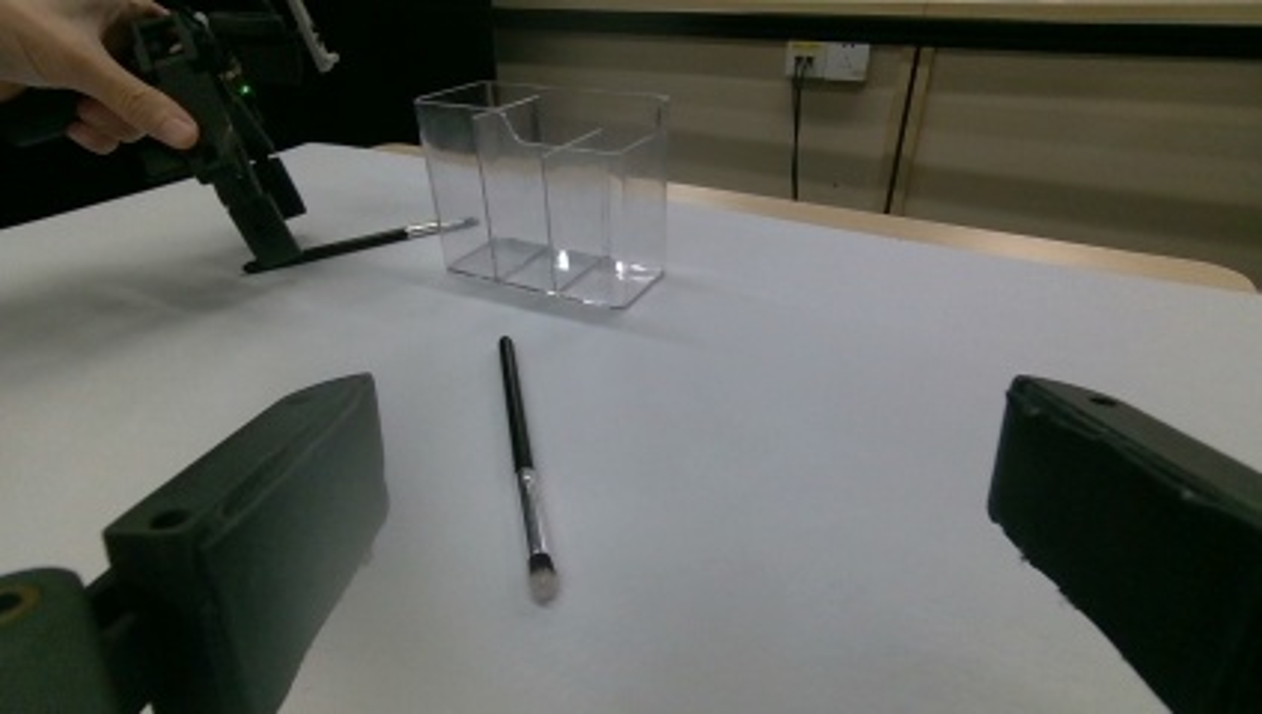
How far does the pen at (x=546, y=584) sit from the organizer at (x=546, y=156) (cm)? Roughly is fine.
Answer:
Roughly 21 cm in a straight line.
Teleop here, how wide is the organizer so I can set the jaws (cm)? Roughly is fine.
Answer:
Maybe 13 cm.
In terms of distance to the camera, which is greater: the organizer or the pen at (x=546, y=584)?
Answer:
The more distant is the organizer.
